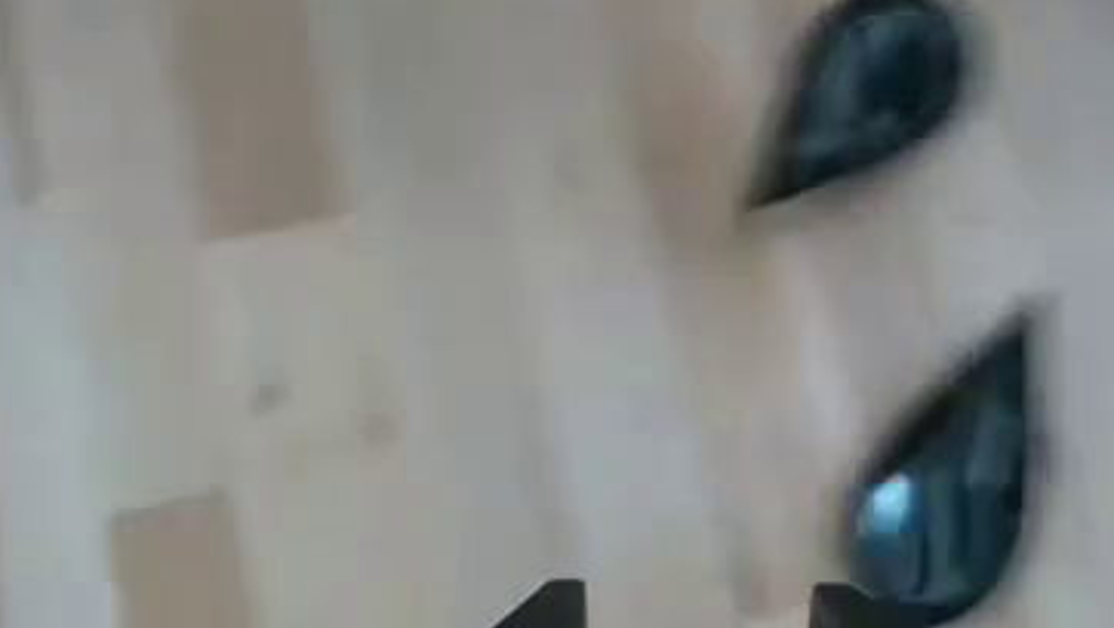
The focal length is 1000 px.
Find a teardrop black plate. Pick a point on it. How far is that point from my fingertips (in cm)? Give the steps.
Where the fingertips would meet: at (697, 627), depth ≈ 10.9 cm
Teardrop black plate: at (872, 90), depth ≈ 28.8 cm
Ahead = object depth - fingertip depth = 28.8 - 10.9 = 17.9 cm
Right of the fingertips ≈ 6.8 cm
Down from the fingertips ≈ -12.5 cm
Distance = √(ahead² + right² + down²) = √(17.9² + 6.8² + (-12.5)²) = 22.9 cm
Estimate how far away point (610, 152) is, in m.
0.303
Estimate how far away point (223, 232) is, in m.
0.303
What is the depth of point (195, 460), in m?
0.295
